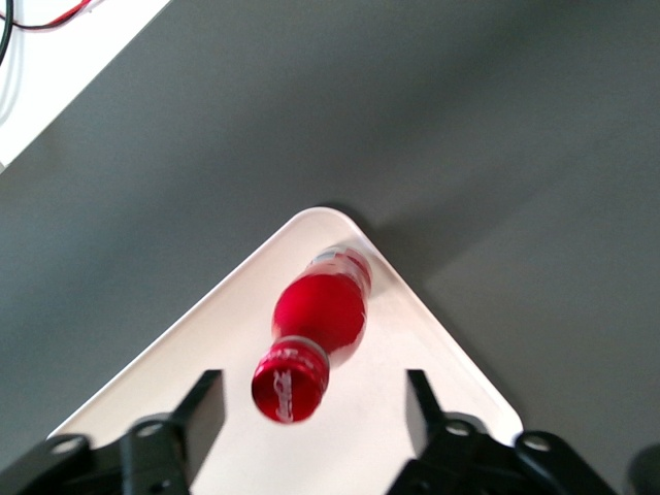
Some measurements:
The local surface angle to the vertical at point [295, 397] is 88 deg.
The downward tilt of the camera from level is 81 deg.
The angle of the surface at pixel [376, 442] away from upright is 89 deg.
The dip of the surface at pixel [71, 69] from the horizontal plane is 3 deg.
